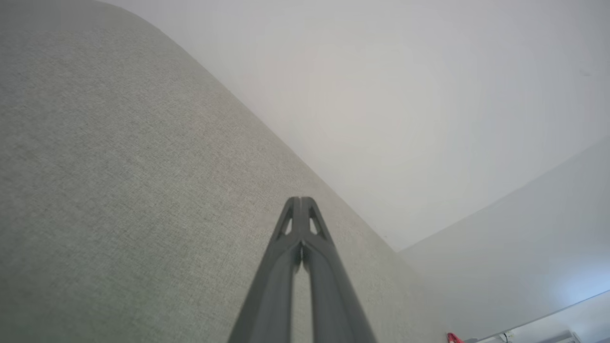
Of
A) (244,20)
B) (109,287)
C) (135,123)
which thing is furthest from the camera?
(244,20)

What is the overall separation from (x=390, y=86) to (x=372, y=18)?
0.153 m

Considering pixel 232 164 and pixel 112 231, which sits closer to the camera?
pixel 112 231

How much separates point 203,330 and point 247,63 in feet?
1.877

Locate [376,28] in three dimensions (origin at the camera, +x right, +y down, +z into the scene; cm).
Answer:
(15.4, -33.0, 49.0)

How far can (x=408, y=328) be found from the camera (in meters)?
0.390

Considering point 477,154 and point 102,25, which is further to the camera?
point 477,154

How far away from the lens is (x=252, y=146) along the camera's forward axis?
0.369 metres

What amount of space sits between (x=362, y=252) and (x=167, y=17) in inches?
26.61

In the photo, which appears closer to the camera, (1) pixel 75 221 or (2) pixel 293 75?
(1) pixel 75 221

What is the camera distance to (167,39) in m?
0.406

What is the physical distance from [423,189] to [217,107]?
0.615 meters

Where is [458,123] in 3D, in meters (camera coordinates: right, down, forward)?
(0.392, -0.152, 0.584)

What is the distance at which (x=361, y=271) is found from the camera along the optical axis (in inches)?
14.88

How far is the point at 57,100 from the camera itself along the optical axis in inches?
7.32

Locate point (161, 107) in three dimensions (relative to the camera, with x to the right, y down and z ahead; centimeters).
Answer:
(-17.0, -8.9, 27.2)

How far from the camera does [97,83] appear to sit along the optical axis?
228 mm

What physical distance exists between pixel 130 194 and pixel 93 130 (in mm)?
69

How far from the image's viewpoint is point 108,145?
0.643 ft

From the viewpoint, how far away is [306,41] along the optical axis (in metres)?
0.536

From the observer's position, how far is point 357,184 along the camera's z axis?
712 mm

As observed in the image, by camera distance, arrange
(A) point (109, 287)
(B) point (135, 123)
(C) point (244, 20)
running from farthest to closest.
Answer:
(C) point (244, 20) > (B) point (135, 123) > (A) point (109, 287)
